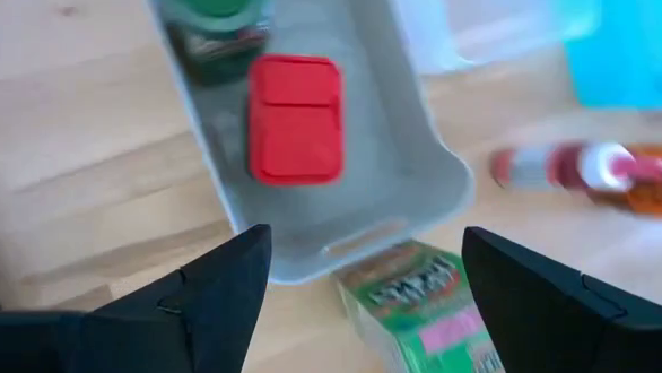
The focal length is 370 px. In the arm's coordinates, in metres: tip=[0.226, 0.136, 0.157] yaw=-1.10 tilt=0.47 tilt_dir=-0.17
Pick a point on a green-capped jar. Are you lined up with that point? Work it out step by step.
Green-capped jar: pixel (214, 5)
Where the gripper would land: (281, 209)
Offset right in the picture ≈ -0.045 m
Offset up in the picture ≈ 0.089 m
Picture right, in the arm's axes = (cos(yaw), sin(yaw)) = (cos(-1.10), sin(-1.10)) = (0.454, -0.891)
Picture up, in the arm's axes = (-sin(yaw), cos(yaw)) = (0.891, 0.454)
Move = offset right × picture right + offset up × picture up = -0.045 × (0.454, -0.891) + 0.089 × (0.891, 0.454) = (0.059, 0.081) m
Target = tip + move = (0.226, 0.136) + (0.059, 0.081) = (0.285, 0.217) m
Distance to move = √(0.059² + 0.081²) = 0.100 m
Lined up (within 0.02 m)? 0.100 ≥ 0.02, so no
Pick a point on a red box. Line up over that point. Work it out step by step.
Red box: pixel (295, 119)
Where the gripper would land: (281, 209)
Offset right in the picture ≈ -0.007 m (as if seen from straight overhead; perspective puts the point's pixel right of the landing spot)
Offset up in the picture ≈ 0.051 m
Picture right, in the arm's axes = (cos(yaw), sin(yaw)) = (cos(-1.10), sin(-1.10)) = (0.454, -0.891)
Picture up, in the arm's axes = (-sin(yaw), cos(yaw)) = (0.891, 0.454)
Move = offset right × picture right + offset up × picture up = -0.007 × (0.454, -0.891) + 0.051 × (0.891, 0.454) = (0.042, 0.029) m
Target = tip + move = (0.226, 0.136) + (0.042, 0.029) = (0.268, 0.165) m
Distance to move = √(0.042² + 0.029²) = 0.051 m
Lined up to begin with (within 0.02 m)? 0.051 ≥ 0.02, so no
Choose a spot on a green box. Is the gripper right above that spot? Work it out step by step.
Green box: pixel (425, 302)
Where the gripper would land: (281, 209)
Offset right in the picture ≈ 0.058 m
Offset up in the picture ≈ -0.043 m
Picture right, in the arm's axes = (cos(yaw), sin(yaw)) = (cos(-1.10), sin(-1.10)) = (0.454, -0.891)
Picture up, in the arm's axes = (-sin(yaw), cos(yaw)) = (0.891, 0.454)
Move = offset right × picture right + offset up × picture up = 0.058 × (0.454, -0.891) + (-0.043) × (0.891, 0.454) = (-0.012, -0.071) m
Target = tip + move = (0.226, 0.136) + (-0.012, -0.071) = (0.214, 0.065) m
Distance to move = √((-0.012)² + (-0.071)²) = 0.072 m
Lined up (within 0.02 m)? 0.072 ≥ 0.02, so no
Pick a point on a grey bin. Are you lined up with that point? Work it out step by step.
Grey bin: pixel (419, 163)
Where the gripper would land: (281, 209)
Offset right in the picture ≈ 0.095 m
Offset up in the picture ≈ 0.034 m
Picture right, in the arm's axes = (cos(yaw), sin(yaw)) = (cos(-1.10), sin(-1.10)) = (0.454, -0.891)
Picture up, in the arm's axes = (-sin(yaw), cos(yaw)) = (0.891, 0.454)
Move = offset right × picture right + offset up × picture up = 0.095 × (0.454, -0.891) + 0.034 × (0.891, 0.454) = (0.073, -0.069) m
Target = tip + move = (0.226, 0.136) + (0.073, -0.069) = (0.299, 0.067) m
Distance to move = √(0.073² + (-0.069)²) = 0.100 m
Lined up (within 0.02 m)? 0.100 ≥ 0.02, so no
